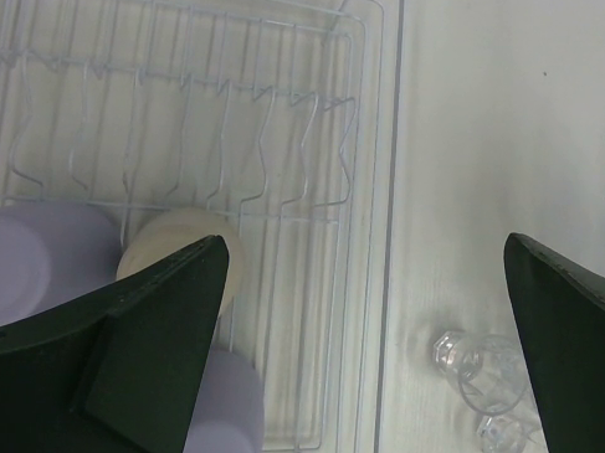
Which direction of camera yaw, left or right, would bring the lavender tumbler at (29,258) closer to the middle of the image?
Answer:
Left
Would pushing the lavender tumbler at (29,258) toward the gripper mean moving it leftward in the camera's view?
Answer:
No
